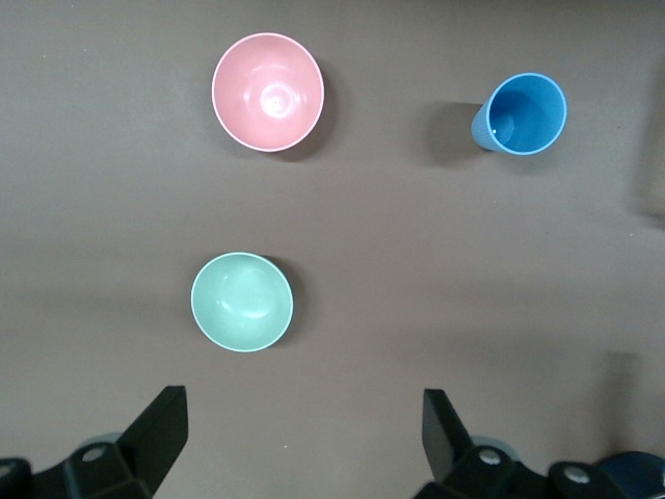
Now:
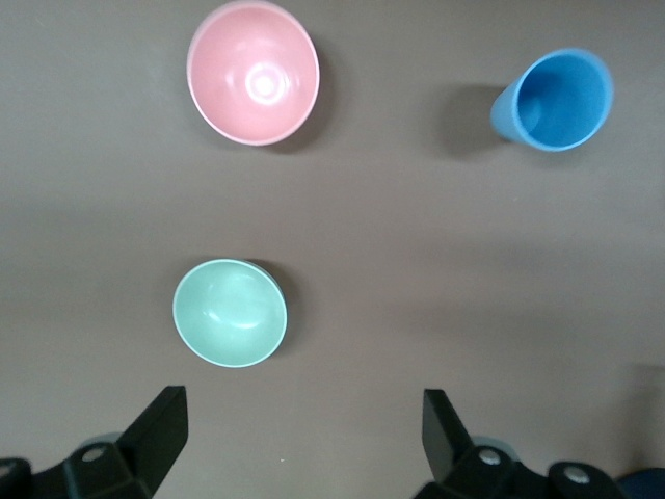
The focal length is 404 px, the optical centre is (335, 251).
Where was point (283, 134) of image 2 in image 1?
[291, 143]
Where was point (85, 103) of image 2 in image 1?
[119, 117]
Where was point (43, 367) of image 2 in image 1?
[66, 356]
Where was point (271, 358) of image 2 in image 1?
[277, 344]
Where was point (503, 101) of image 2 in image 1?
[480, 117]
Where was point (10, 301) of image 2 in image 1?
[40, 294]
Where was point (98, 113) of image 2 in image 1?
[129, 126]
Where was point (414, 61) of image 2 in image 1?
[404, 83]
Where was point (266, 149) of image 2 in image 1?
[277, 157]
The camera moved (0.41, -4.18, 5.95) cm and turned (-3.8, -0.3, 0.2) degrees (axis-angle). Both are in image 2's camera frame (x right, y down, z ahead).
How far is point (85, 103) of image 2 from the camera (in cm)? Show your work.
In image 1: (119, 117)
Lens distortion: small
With the camera's turn undone = (119, 117) rotated by (3.8, 0.3, -0.2) degrees = (116, 88)
Disparity in x = 116 - 85 = 31 px
Pixels from centre = 116 - 335 = -219 px
Depth = (focal length × move right - pixels from centre × move ahead) / disparity = (404 × 0.41 - (-219) × 5.95) / 31 = (165.64 - (-1303.05)) / 31 = 1468.69 / 31 = 47.4 cm
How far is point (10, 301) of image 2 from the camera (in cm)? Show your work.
In image 1: (40, 294)
Lens distortion: small
With the camera's turn undone = (40, 294) rotated by (3.8, 0.3, -0.2) degrees = (45, 268)
Disparity in x = 45 - 10 = 35 px
Pixels from centre = 45 - 335 = -290 px
Depth = (focal length × move right - pixels from centre × move ahead) / disparity = (404 × 0.41 - (-290) × 5.95) / 35 = (165.64 - (-1725.5)) / 35 = 1891.14 / 35 = 54.0 cm
